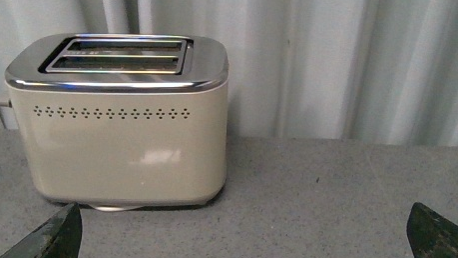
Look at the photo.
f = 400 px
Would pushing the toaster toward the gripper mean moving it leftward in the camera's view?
no

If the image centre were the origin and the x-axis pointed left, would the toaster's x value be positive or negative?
positive

